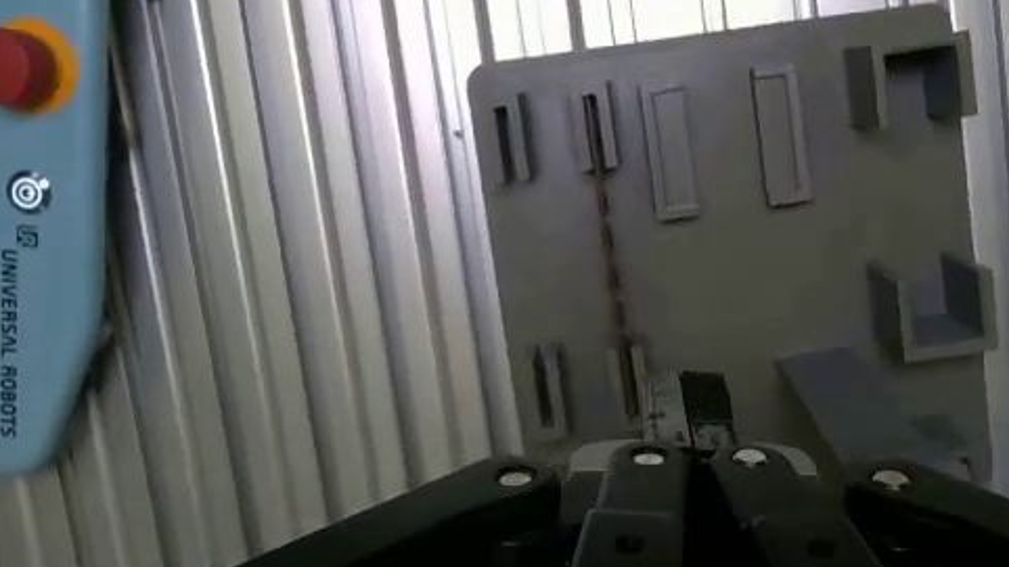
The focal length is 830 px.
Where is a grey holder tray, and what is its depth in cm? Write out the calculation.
Pixel: (775, 164)
Edge pixels: (501, 294), (969, 239)
Span in the image = √((969 - 501)² + (294 - 239)²) = 471 px
Real span ≈ 20.4 cm
Distance = focal length × real span / span in the image = 830 × 20.4 / 471 = 35.9 cm
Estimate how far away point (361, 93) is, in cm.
35.9
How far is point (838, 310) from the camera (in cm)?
35.9
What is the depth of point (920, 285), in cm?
35.8
